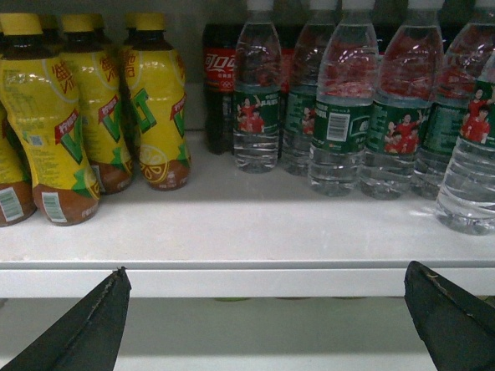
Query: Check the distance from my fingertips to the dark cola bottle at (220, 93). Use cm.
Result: About 43.4 centimetres.
